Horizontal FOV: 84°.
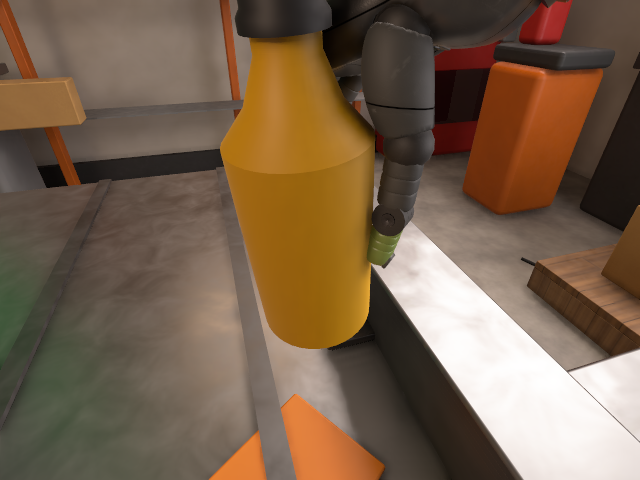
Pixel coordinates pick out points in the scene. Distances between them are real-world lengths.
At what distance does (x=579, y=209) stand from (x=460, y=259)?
1.25 m

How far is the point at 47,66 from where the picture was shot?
2.56 meters

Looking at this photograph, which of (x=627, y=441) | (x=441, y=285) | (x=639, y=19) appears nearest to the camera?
(x=627, y=441)

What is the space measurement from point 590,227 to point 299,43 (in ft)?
9.62

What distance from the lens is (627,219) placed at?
2.30m

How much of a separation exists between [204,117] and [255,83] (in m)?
3.22

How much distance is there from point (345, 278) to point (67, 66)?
129.99 inches

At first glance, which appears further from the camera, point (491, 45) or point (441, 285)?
point (491, 45)

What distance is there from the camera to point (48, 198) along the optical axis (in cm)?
75.7

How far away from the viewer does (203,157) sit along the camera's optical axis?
3169 millimetres

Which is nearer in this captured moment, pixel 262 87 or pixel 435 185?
pixel 262 87

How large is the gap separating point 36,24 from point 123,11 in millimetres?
568

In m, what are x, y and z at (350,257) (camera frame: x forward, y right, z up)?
(0.172, 0.015, -0.008)

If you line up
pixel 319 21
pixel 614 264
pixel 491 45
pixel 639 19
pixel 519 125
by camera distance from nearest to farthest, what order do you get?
pixel 319 21 < pixel 614 264 < pixel 519 125 < pixel 639 19 < pixel 491 45

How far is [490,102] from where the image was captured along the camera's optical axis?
2.40 meters

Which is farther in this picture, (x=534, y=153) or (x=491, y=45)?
(x=491, y=45)

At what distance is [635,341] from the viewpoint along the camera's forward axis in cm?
141.5

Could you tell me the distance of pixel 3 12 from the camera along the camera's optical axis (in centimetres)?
209.7

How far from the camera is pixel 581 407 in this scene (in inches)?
10.44

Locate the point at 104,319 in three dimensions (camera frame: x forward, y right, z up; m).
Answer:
(0.463, -0.280, -0.103)

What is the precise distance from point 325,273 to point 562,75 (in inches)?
99.69

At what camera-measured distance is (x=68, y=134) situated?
2818mm

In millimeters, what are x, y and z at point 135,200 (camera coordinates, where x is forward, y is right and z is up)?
(749, -388, 83)
